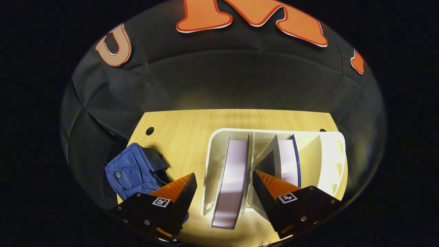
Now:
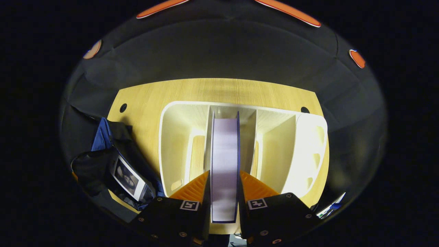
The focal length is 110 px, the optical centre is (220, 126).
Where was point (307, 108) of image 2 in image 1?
[324, 130]
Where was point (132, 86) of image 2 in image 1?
[159, 111]
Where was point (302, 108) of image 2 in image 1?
[321, 130]
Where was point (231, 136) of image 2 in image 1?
moved
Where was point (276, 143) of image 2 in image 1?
[304, 163]
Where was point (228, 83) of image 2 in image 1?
[254, 113]
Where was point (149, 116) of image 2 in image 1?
[179, 142]
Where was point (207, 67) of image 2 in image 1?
[237, 98]
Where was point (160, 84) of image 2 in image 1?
[189, 112]
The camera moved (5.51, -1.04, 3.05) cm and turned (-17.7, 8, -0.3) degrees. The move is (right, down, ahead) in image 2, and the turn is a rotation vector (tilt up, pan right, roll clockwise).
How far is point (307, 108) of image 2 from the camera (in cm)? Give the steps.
Match in image 1: (324, 130)
Lens distortion: too large to triangulate
Estimated depth ≈ 36.8 cm
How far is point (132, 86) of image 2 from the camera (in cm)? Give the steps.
Match in image 1: (159, 111)
Lens distortion: too large to triangulate
Estimated depth ≈ 40.9 cm
